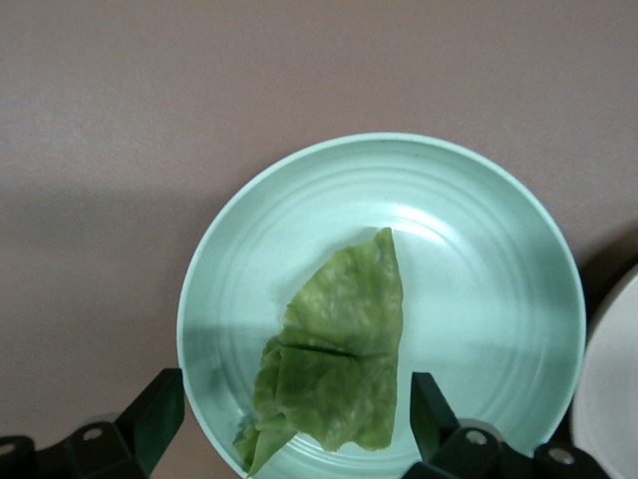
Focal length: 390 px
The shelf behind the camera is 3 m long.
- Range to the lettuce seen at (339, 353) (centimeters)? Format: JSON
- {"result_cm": 19.7}
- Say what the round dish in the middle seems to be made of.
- It seems to be made of plastic.
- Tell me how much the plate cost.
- Can't tell from the photo.
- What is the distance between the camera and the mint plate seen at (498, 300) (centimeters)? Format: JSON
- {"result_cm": 20.4}
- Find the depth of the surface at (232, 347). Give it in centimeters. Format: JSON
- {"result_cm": 20.6}
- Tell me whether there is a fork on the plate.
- No, there is no fork on the plate.
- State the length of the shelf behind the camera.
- The shelf behind the camera is 3 m long.
